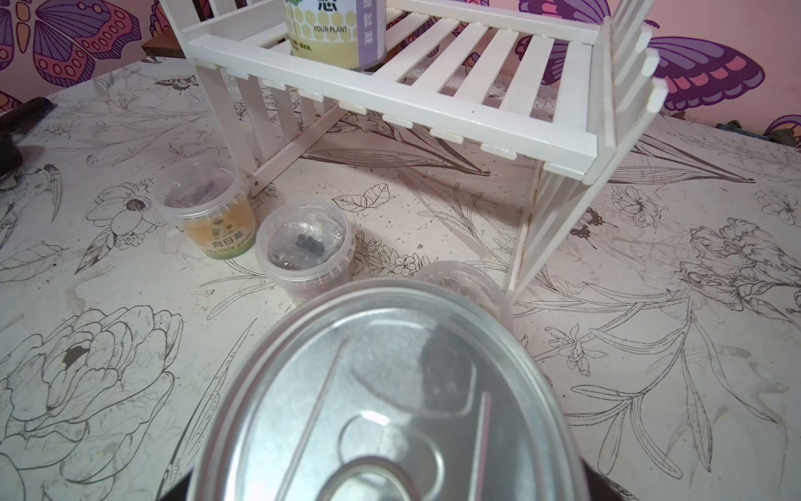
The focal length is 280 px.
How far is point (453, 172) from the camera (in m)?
0.35
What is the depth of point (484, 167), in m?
0.36
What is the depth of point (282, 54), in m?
0.20
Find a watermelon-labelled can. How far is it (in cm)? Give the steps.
Pixel: (335, 30)
Opposite edges: (288, 34), (384, 34)
Size in pixels = 384 - 288 = 96 px
Physical size ≈ 6.7 cm
Distance = focal length * physical size / size in pixels = 280 * 6.7 / 96 = 19.5 cm
